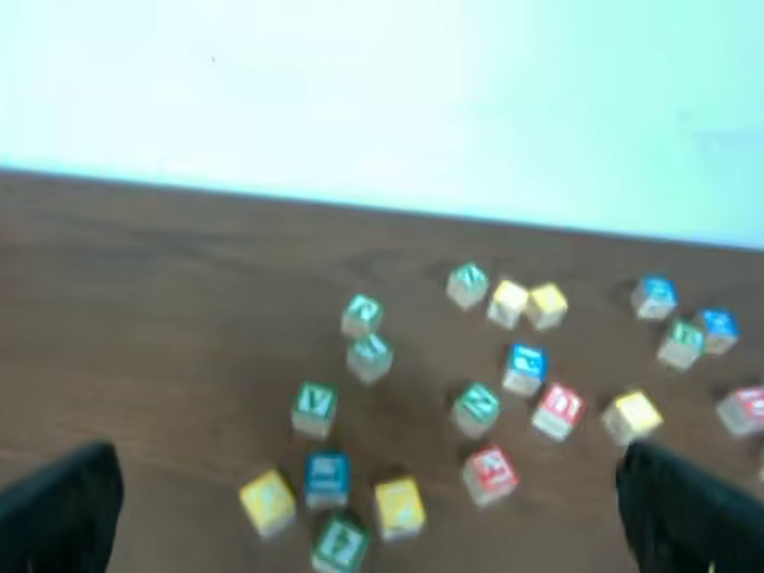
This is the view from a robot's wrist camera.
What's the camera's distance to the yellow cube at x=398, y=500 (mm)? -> The range from the camera to the yellow cube at x=398, y=500 is 379 mm.
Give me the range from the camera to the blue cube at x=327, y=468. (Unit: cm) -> Along the camera's viewing axis, the blue cube at x=327, y=468 is 39.0 cm out.
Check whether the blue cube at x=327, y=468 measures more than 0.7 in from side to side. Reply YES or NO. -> YES
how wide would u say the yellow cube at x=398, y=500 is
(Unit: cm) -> The real width of the yellow cube at x=398, y=500 is roughly 3.3 cm.
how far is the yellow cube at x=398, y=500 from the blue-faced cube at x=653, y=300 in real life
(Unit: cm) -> A straight line from the blue-faced cube at x=653, y=300 to the yellow cube at x=398, y=500 would be 34.5 cm long.
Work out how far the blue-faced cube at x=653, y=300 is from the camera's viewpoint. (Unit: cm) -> The depth of the blue-faced cube at x=653, y=300 is 53.3 cm.
